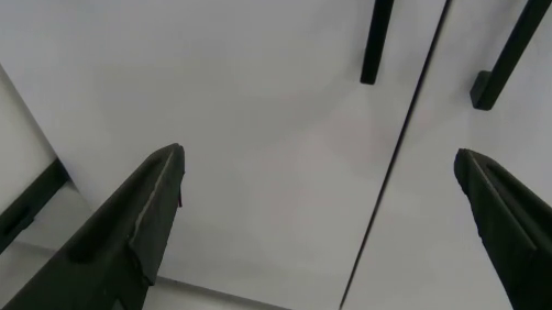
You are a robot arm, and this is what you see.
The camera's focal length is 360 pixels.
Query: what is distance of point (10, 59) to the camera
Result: 15 in.
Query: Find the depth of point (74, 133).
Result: 17 in.
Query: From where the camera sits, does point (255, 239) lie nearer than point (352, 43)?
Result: No.
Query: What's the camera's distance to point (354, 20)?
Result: 10 in.
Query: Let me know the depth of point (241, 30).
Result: 11 in.
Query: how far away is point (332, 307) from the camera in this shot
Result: 22 in.
